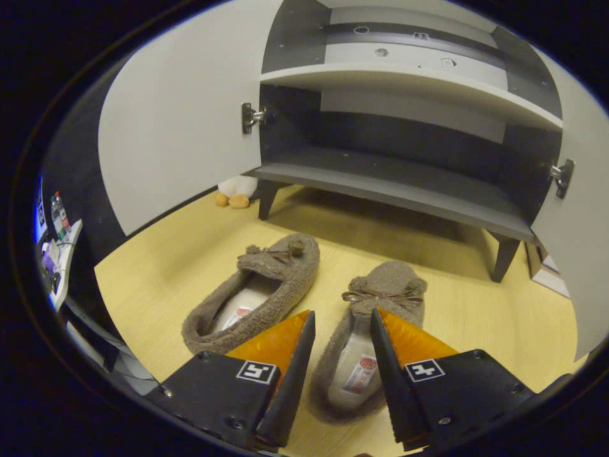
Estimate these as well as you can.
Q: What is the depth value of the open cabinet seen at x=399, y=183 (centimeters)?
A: 26.6 cm
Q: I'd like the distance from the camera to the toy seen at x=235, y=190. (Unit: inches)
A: 18.7 in
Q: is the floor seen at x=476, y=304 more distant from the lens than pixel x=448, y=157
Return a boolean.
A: false
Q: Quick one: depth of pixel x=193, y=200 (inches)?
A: 21.5 in
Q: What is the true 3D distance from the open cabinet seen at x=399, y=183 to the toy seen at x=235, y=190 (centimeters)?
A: 37.4 cm
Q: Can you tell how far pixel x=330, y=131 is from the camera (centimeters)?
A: 48.3 cm
